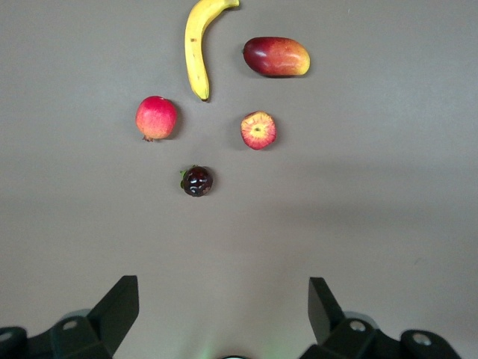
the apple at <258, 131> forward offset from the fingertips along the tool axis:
36.9 centimeters
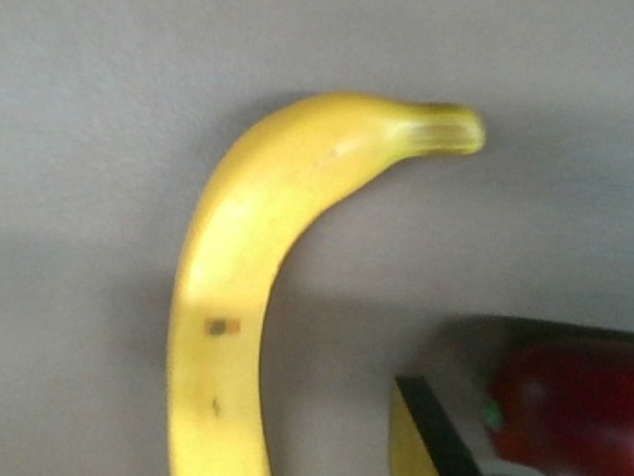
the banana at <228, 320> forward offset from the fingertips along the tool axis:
7.3 centimeters
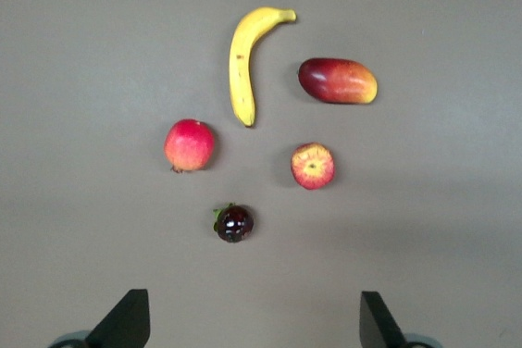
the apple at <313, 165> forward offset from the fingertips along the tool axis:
37.4 centimeters
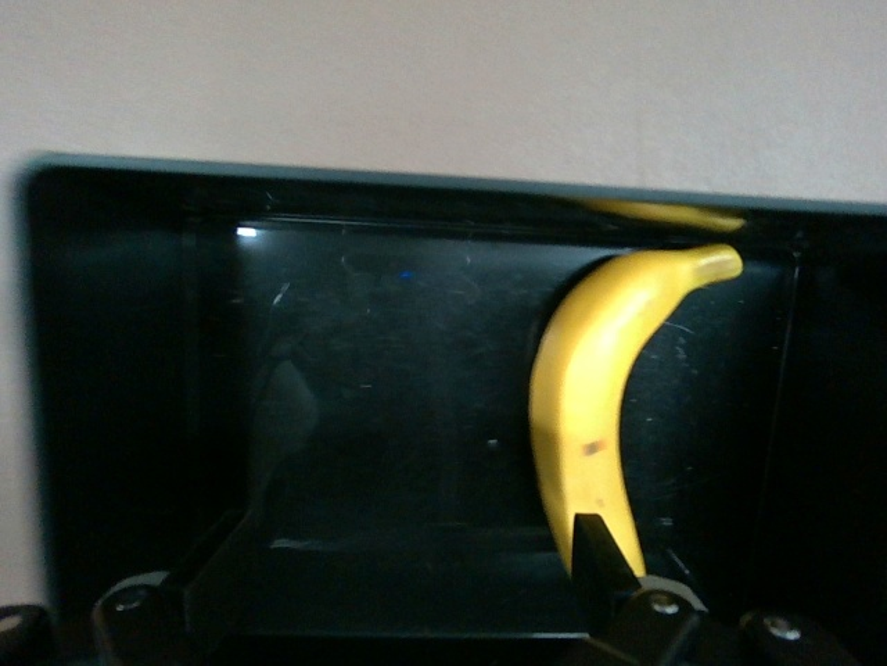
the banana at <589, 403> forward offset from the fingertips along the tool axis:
6.7 centimeters
